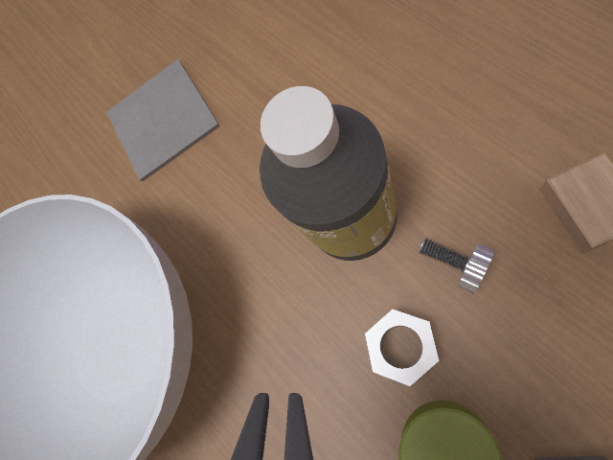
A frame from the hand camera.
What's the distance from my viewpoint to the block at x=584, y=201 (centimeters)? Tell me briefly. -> The block at x=584, y=201 lies at roughly 24.8 centimeters from the camera.
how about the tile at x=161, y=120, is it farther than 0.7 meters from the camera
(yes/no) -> no
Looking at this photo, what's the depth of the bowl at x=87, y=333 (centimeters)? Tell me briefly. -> The bowl at x=87, y=333 appears at a camera distance of 32.8 centimeters.
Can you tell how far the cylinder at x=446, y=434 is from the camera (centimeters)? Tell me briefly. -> The estimated depth of the cylinder at x=446, y=434 from the camera is 22.3 centimeters.
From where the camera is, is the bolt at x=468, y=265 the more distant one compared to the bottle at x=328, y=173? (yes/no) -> yes
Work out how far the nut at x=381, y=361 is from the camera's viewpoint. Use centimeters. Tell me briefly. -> The estimated depth of the nut at x=381, y=361 from the camera is 25.4 centimeters.
